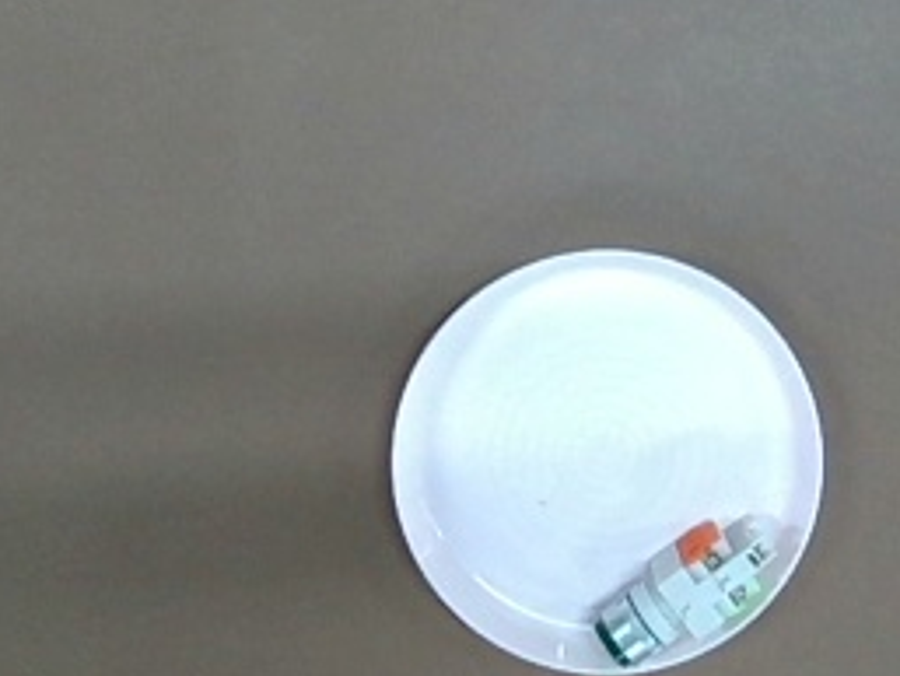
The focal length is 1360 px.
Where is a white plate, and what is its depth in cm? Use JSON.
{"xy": [604, 401], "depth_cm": 59.1}
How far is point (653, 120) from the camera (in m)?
0.59
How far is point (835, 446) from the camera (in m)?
0.59
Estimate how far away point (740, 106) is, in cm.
58.6
